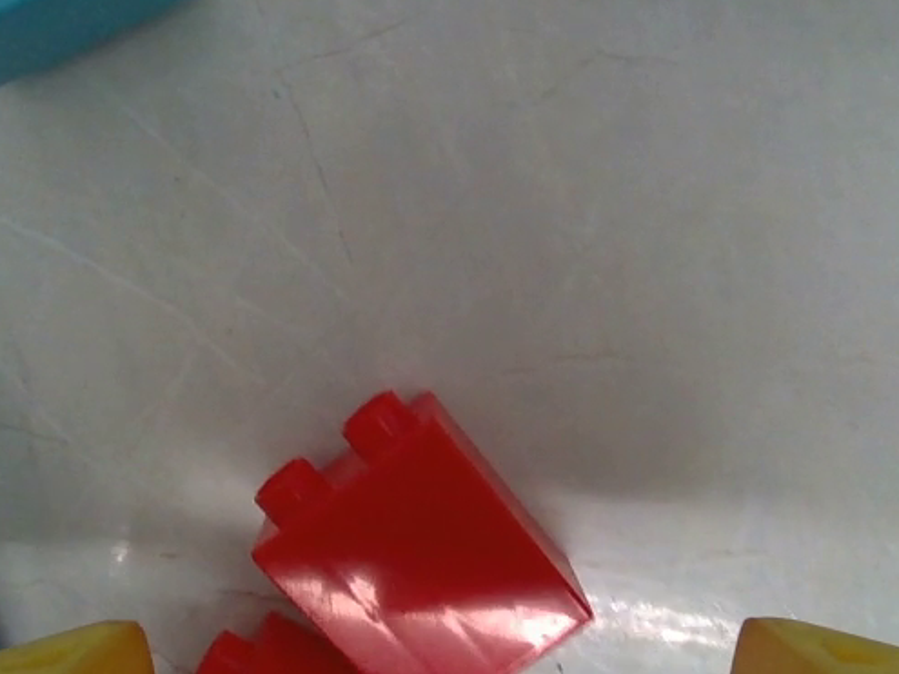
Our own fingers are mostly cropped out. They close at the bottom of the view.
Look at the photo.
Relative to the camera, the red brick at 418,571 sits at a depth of 10 cm.
